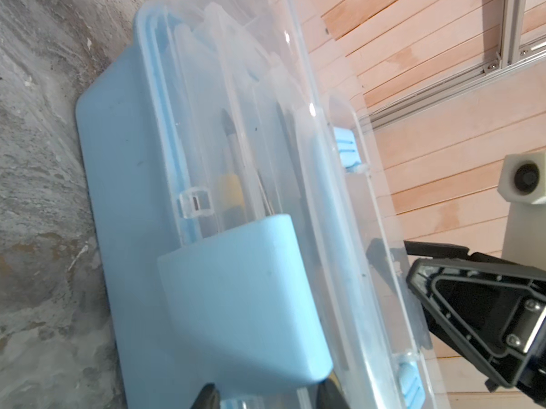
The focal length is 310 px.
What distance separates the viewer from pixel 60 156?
15.7 cm

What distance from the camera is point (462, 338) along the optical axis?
0.172 m

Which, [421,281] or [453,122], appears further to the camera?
[453,122]

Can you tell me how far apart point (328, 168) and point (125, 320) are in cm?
11.8

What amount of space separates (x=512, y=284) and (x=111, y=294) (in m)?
0.219

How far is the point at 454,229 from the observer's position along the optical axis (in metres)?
0.729

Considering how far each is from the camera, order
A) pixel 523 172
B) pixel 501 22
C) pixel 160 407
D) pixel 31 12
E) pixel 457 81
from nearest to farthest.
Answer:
1. pixel 160 407
2. pixel 31 12
3. pixel 523 172
4. pixel 501 22
5. pixel 457 81

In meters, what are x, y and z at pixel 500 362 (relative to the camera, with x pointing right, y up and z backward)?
(0.132, -0.086, -0.175)

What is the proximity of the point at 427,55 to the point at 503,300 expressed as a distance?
71.2 cm

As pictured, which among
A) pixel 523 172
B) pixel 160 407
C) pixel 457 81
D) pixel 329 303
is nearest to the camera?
pixel 329 303

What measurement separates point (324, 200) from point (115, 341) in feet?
0.420

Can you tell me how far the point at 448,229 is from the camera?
73.6 cm

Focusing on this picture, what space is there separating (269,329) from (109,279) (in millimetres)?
104

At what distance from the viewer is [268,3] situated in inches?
4.64

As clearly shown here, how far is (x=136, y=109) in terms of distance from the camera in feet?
0.464

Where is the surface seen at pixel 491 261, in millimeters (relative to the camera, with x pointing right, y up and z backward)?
(153, -38, -215)

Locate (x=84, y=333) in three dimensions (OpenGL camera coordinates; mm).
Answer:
(-90, -58, -141)

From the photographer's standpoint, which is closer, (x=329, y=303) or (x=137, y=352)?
(x=329, y=303)

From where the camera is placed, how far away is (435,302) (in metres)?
0.179

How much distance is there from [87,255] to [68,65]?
10.4cm

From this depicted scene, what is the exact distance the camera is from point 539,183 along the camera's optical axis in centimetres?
20.0

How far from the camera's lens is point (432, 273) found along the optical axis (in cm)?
17.8
